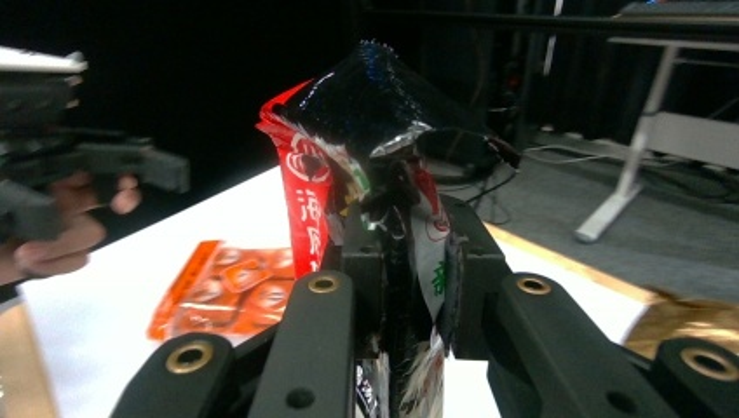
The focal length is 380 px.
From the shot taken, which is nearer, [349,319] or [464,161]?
[349,319]

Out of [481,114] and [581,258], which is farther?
[481,114]

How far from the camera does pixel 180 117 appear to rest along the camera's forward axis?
1181mm

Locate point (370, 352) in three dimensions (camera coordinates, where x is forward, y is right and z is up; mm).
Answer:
(83, 0, -32)

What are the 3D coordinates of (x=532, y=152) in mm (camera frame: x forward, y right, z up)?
(2016, 873, 299)

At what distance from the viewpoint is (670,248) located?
4.443ft

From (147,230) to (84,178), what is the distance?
14.67 inches

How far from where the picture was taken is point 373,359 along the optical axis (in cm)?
8.5

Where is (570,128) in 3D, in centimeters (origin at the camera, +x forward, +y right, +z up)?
(207.0, 110.9, 44.2)

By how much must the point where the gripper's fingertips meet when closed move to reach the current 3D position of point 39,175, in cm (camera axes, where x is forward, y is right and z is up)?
(12.5, -21.7, 2.8)

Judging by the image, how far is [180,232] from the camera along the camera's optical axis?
1.981 ft

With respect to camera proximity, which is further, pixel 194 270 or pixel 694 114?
pixel 694 114

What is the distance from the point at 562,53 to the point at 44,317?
2179 mm

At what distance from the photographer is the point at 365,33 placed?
4.967ft

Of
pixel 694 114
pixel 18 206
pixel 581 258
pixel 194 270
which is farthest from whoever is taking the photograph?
pixel 694 114

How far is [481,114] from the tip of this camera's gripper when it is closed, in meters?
1.639

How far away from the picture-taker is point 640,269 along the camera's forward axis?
1.289 m

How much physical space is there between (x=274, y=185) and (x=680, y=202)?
5.572 ft

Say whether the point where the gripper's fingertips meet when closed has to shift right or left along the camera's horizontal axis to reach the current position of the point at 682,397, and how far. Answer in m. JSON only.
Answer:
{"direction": "right", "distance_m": 0.035}

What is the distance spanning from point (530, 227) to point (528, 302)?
1.585 meters

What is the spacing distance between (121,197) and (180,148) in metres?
1.020

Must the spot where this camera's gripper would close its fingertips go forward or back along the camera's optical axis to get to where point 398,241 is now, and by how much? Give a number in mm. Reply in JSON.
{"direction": "back", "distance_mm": 30}

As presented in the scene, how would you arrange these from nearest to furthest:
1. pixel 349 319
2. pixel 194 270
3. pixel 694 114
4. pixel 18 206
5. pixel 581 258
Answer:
pixel 349 319 → pixel 18 206 → pixel 194 270 → pixel 581 258 → pixel 694 114

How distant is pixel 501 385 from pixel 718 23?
3.427 feet

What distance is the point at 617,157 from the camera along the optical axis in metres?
1.854

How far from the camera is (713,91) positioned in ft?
4.765

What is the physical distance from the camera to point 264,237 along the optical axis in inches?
22.60
